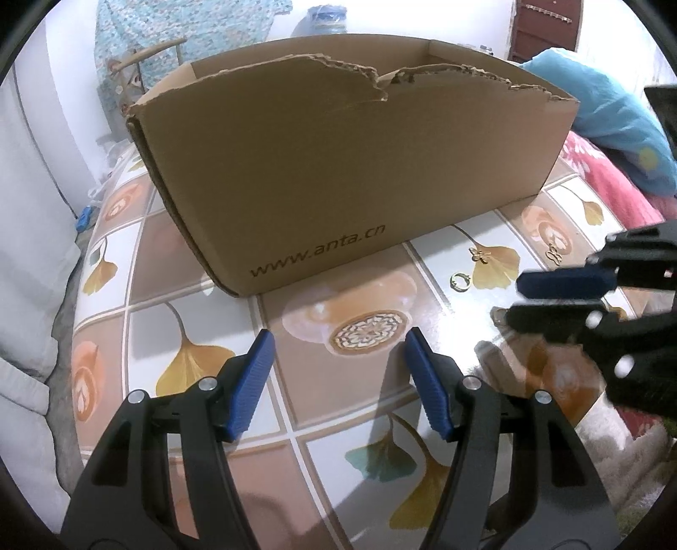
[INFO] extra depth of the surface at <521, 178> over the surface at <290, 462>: 6.8 centimetres
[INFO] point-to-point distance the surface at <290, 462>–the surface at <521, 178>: 22.8 centimetres
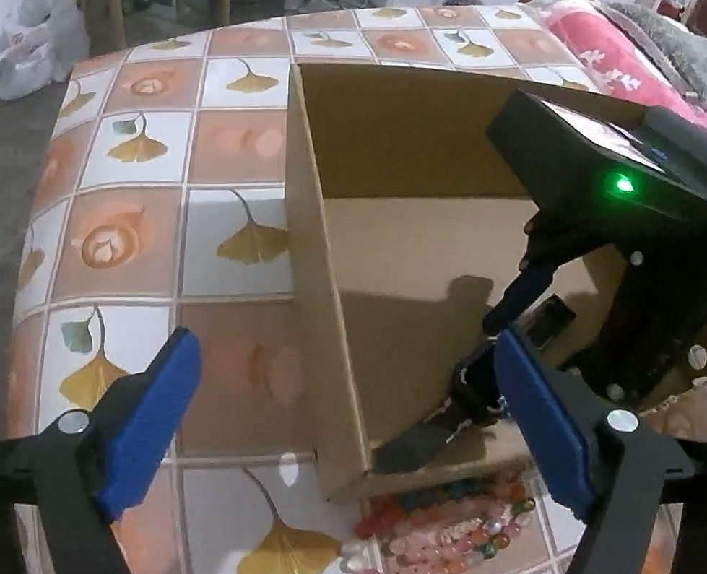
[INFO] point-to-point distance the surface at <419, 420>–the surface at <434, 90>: 19.3 centimetres
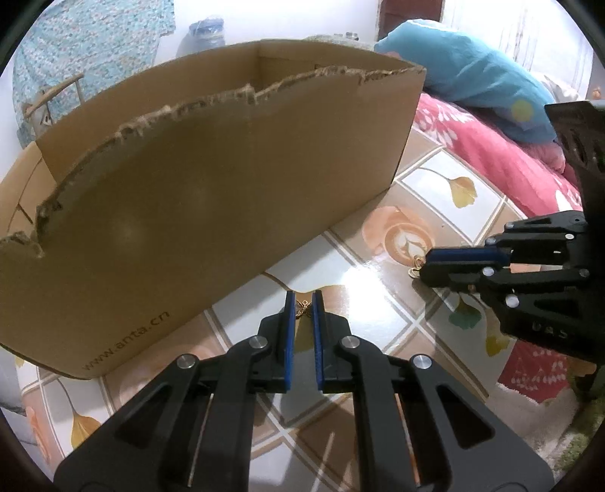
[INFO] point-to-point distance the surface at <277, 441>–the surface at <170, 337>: 7.9 centimetres
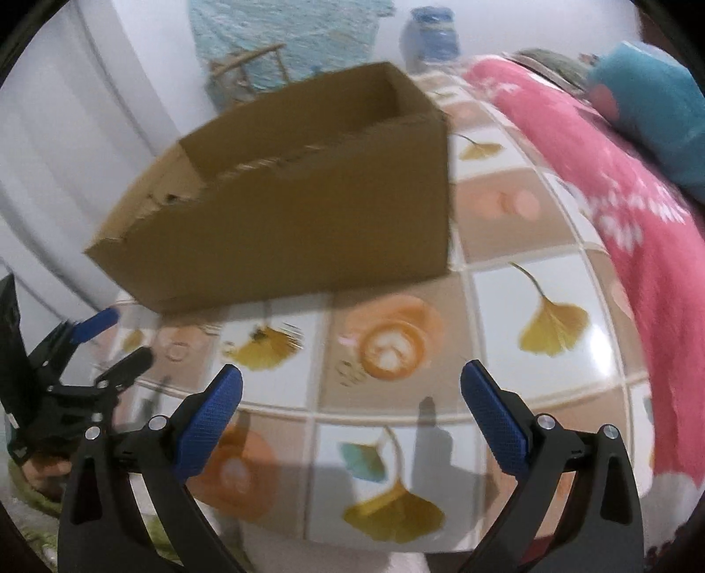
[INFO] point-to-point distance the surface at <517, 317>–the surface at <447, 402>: 6.2 centimetres
